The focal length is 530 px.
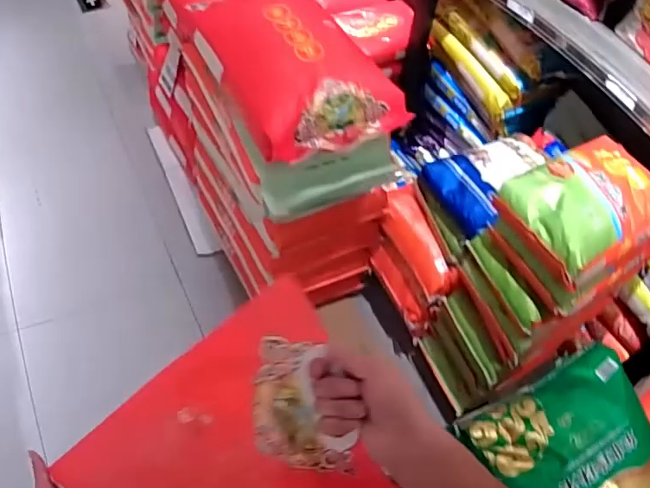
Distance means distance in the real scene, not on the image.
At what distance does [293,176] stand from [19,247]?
1125 mm

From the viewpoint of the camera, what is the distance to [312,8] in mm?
1296

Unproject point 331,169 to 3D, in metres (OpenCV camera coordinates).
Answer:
(0.017, -0.175, 1.260)

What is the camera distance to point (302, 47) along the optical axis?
1.176 metres

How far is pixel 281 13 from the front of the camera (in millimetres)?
1217

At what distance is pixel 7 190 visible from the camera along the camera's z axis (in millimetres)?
1817

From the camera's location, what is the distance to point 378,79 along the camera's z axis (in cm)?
121.2

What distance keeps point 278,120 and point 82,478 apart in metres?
0.816

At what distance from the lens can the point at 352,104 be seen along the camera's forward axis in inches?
46.38

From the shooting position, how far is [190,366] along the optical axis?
51.2 centimetres

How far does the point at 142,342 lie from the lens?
5.213ft

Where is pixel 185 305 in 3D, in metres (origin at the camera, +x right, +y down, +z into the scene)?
(-0.447, 0.204, 1.681)

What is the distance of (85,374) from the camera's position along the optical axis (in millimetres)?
1495

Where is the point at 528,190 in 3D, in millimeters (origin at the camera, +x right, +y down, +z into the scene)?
(449, -103, 1095)

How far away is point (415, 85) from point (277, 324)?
166.6 centimetres
